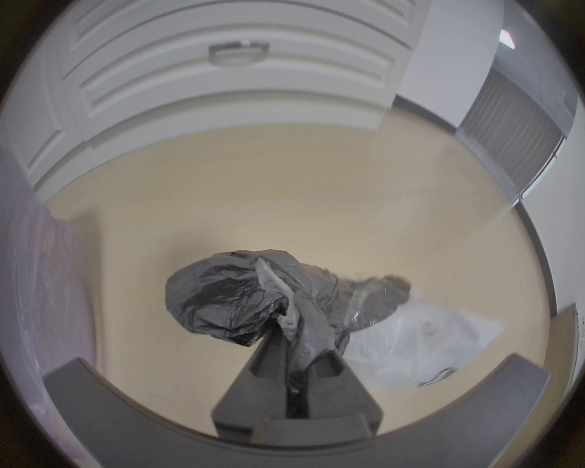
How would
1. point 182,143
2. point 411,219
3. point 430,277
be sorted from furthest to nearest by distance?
point 182,143
point 411,219
point 430,277

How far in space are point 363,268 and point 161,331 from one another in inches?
8.76

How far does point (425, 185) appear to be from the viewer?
287mm

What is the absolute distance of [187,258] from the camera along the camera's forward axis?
5.96 inches

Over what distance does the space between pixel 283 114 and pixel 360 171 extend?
0.227 metres

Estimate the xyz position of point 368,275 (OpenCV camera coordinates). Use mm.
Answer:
(86, 46, 164)

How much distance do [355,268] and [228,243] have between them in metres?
0.144

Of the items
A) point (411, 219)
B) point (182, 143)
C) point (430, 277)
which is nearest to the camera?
point (430, 277)

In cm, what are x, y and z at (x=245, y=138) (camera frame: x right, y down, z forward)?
(-9.3, -19.2, 28.1)

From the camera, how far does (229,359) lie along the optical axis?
109mm

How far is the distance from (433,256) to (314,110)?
1.294ft

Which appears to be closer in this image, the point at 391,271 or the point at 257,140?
the point at 391,271

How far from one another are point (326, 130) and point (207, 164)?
282 millimetres

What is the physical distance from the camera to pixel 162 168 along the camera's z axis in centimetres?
21.9

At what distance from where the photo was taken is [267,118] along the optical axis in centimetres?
31.8

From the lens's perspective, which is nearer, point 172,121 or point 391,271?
point 391,271

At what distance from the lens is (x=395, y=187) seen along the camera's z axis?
25.8 centimetres

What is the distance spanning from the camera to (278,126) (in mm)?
320

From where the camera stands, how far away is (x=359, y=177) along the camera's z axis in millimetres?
255

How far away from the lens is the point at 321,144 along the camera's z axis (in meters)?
0.296

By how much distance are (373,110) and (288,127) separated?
0.252m

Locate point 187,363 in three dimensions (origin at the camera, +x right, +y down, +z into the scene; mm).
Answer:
(-94, 115, 100)

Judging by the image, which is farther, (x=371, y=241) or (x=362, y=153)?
(x=362, y=153)
